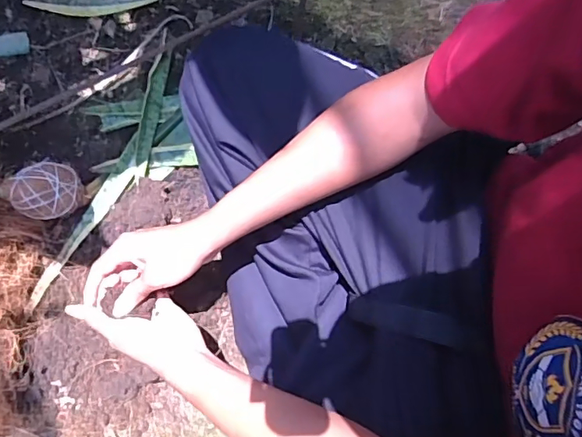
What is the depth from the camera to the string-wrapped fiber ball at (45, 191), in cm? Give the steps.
Opposite edges: (4, 191), (84, 191)
Actual size across the line of sight ≈ 10.1 cm
Apparent size = 84 - 4 = 80 px
Focal length ≈ 490 px
Distance = focal length × actual size / apparent size = 490 × 10.1 / 80 = 61.9 cm
